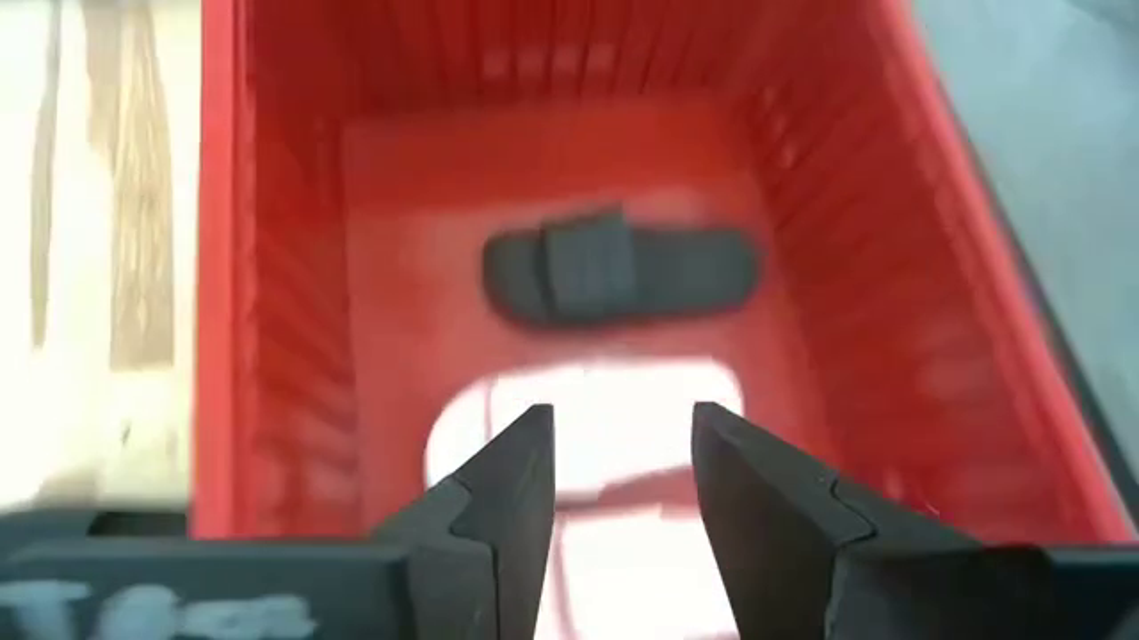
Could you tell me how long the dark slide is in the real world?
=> Somewhere around 243 millimetres.
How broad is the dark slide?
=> Just about 96 millimetres.
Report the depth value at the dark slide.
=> It's roughly 476 millimetres from the lens.
